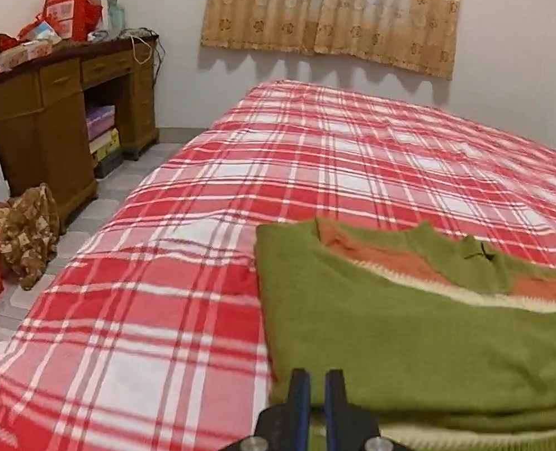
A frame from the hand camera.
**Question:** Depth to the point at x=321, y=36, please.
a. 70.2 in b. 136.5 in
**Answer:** a

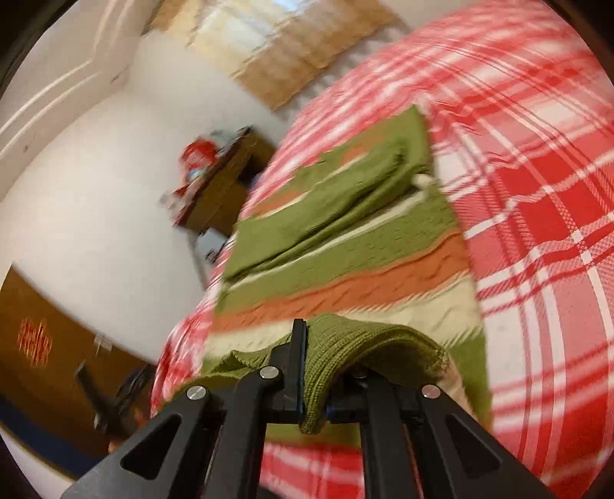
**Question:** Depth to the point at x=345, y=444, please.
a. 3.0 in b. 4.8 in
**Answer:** b

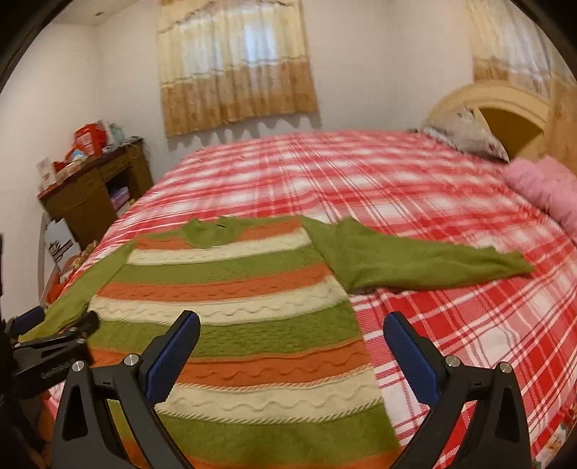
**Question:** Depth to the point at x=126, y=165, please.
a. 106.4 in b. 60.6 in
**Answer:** b

